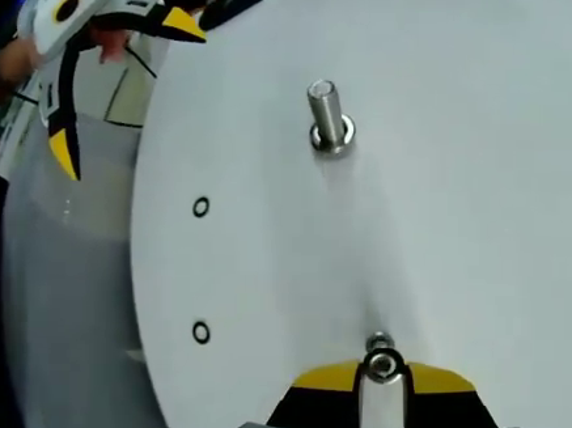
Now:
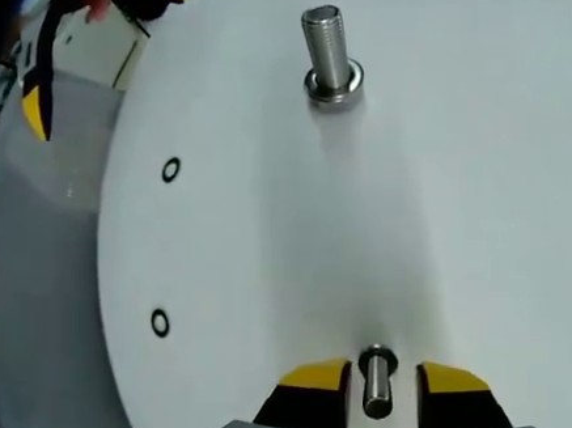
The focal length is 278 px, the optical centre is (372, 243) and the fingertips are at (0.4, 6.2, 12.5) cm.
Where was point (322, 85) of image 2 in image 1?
[324, 139]
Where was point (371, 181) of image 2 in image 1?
[365, 213]
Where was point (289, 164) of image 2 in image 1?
[301, 202]
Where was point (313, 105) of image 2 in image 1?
[316, 154]
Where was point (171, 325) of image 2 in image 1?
[211, 334]
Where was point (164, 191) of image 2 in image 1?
[195, 225]
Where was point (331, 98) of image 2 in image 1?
[331, 149]
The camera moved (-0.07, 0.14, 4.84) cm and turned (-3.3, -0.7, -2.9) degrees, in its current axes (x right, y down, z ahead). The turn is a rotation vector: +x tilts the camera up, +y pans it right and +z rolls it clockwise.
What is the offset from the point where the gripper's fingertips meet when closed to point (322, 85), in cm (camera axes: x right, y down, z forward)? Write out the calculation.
In image 1: (324, 139)
Lens distortion: too large to triangulate
Depth by eye ≈ 13.8 cm
Right of the camera ≈ -2.8 cm
Down from the camera ≈ -9.0 cm
Offset = (right, down, depth) − fingertips = (-2.8, -9.0, 13.8) − (0.4, 6.2, 12.5) = (-3.2, -15.2, 1.3) cm
Between the fingers? no
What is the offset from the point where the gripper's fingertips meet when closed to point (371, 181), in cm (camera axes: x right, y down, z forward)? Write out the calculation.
In image 1: (365, 213)
Lens distortion: too large to triangulate
Depth by eye ≈ 14.7 cm
Right of the camera = (x − centre x) × depth / focal length = (371 − 372) × 14.7 / 278 = -0.1 cm
Down from the camera = (y − centre y) × depth / focal length = (181 − 243) × 14.7 / 278 = -3.3 cm
Offset = (right, down, depth) − fingertips = (-0.1, -3.3, 14.7) − (0.4, 6.2, 12.5) = (-0.5, -9.5, 2.2) cm
Between the fingers? no
